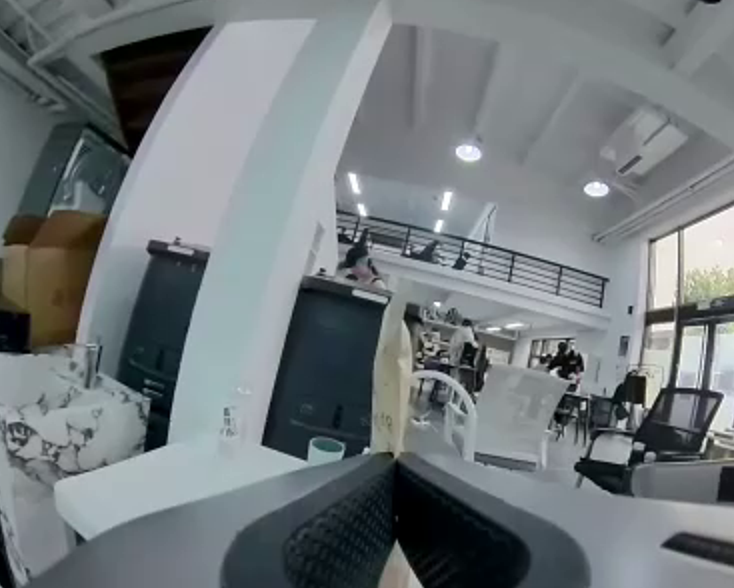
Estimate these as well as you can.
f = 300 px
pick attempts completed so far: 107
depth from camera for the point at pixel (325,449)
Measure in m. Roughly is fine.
0.7
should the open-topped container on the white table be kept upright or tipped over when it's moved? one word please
upright
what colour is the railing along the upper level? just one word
black
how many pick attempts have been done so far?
107 pick attempts have been completed so far.
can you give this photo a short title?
bright workspace with a railed balcony
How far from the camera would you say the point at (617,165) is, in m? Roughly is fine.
4.3
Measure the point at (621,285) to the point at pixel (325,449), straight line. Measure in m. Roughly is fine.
7.2
